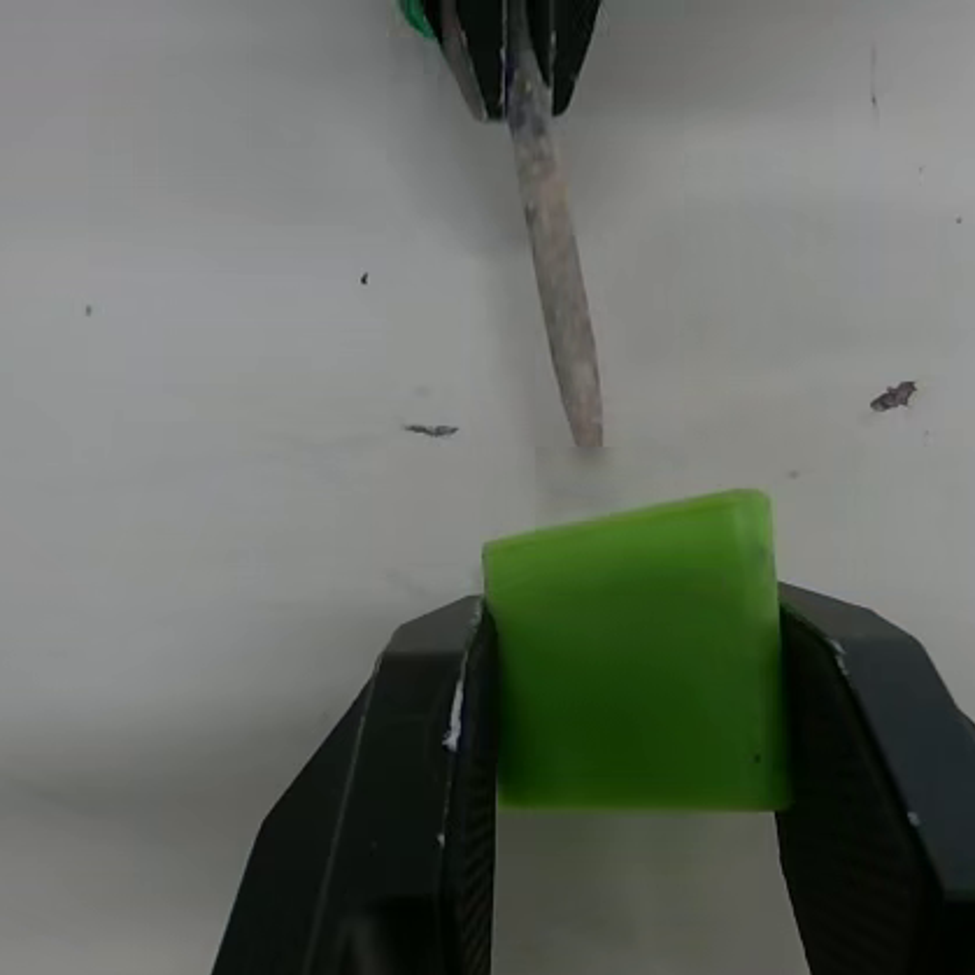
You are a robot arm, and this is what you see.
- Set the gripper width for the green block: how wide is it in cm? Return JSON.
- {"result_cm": 2.6}
